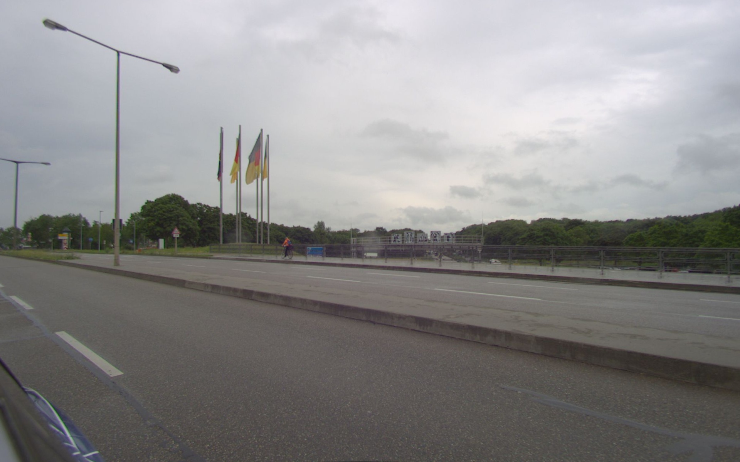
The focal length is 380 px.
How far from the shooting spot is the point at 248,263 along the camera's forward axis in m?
31.3

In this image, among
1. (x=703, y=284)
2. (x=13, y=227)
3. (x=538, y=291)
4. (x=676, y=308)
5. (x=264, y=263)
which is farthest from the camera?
(x=13, y=227)

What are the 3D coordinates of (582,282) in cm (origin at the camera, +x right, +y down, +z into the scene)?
(853, 202, 1502)

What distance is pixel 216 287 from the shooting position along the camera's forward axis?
994 centimetres

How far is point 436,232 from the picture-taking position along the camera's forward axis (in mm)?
51472

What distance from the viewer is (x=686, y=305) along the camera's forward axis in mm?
8885

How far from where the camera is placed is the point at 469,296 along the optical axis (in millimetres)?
9910

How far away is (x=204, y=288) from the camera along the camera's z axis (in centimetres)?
1036

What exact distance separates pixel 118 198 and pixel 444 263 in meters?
17.9

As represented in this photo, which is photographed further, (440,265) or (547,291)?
(440,265)

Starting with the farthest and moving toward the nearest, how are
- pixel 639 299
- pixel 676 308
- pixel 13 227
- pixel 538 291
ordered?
pixel 13 227, pixel 538 291, pixel 639 299, pixel 676 308

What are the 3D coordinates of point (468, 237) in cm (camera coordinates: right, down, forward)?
(1343, 100, 4946)

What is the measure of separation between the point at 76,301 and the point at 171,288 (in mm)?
2416

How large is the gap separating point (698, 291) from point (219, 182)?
212 ft

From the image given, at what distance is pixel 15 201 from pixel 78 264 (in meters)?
30.3

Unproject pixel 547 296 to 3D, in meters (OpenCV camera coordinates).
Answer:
(4.86, 1.73, 10.21)

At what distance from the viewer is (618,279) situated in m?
14.3

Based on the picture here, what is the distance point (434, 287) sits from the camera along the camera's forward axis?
11.9 meters

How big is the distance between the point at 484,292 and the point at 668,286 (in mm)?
7195

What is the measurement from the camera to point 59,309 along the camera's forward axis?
814cm

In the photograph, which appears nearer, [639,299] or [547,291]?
[639,299]

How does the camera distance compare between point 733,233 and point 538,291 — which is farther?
point 733,233

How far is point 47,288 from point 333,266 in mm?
14923
